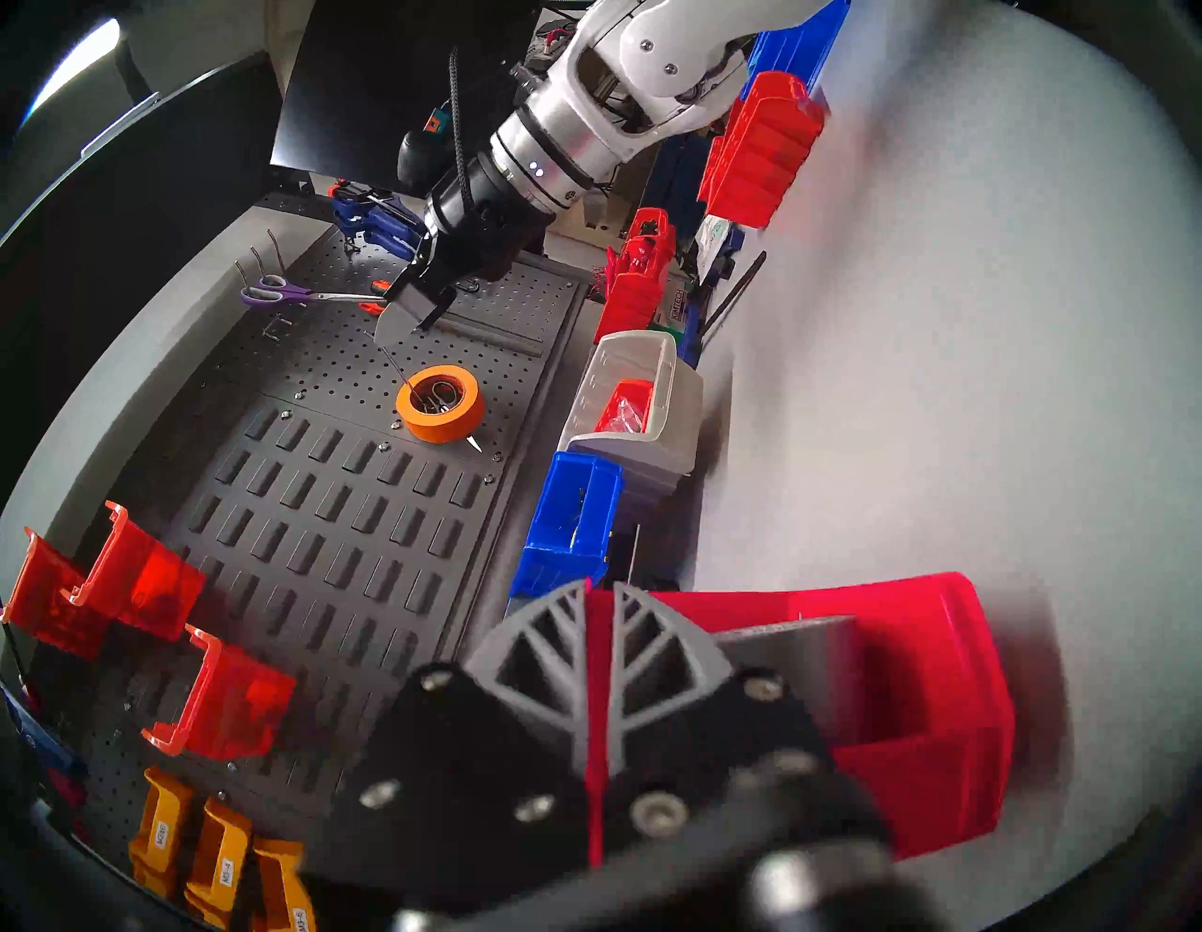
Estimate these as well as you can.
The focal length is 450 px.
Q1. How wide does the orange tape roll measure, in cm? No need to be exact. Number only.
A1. 11

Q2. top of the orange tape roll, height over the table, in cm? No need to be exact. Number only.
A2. 38

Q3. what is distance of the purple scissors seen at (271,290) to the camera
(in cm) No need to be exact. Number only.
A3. 59

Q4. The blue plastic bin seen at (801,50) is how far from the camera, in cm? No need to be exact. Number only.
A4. 46

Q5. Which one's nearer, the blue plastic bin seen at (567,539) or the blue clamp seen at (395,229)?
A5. blue plastic bin

